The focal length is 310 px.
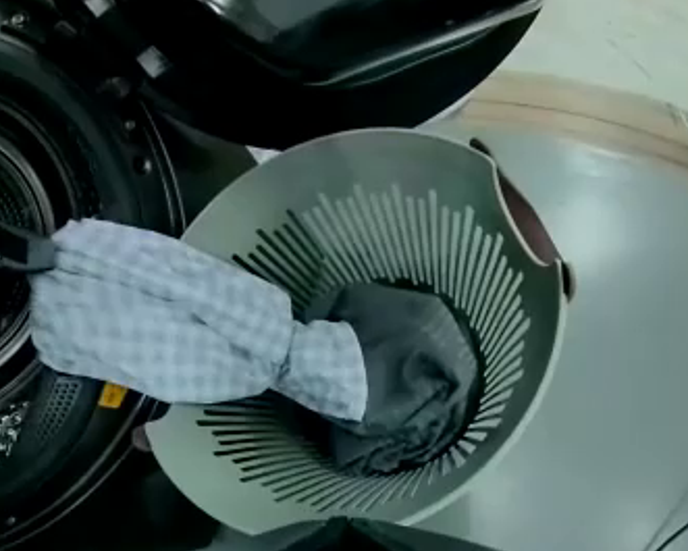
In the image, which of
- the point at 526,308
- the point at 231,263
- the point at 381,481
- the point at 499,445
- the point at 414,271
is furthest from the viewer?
the point at 414,271

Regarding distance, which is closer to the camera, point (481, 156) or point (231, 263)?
point (481, 156)

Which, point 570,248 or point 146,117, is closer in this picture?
point 146,117

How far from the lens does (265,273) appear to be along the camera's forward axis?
1.288 ft

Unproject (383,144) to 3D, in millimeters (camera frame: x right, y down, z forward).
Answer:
(34, -117, 283)

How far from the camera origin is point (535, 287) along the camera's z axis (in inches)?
8.08

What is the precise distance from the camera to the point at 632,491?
9.76 inches

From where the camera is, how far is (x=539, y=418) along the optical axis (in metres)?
0.342

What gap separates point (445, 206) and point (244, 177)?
7.65 inches

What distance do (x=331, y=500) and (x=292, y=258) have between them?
0.286 m

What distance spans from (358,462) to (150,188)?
1.240 feet

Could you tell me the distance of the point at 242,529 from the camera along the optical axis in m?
0.148

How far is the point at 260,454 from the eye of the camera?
11.52 inches

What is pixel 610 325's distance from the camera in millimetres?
373

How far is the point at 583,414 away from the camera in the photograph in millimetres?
325

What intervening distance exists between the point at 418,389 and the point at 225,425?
21.2 centimetres

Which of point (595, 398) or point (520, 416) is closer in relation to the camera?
point (520, 416)

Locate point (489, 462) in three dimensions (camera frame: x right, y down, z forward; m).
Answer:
(0.074, 0.090, 0.128)

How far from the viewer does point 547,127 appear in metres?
0.737

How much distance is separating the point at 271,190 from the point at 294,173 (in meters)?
0.029

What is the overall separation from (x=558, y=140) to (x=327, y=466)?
742 millimetres

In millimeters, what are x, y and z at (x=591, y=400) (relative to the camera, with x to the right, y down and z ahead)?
(336, 147, 331)

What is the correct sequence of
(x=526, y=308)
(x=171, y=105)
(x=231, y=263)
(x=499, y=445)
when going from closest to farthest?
(x=499, y=445)
(x=526, y=308)
(x=171, y=105)
(x=231, y=263)
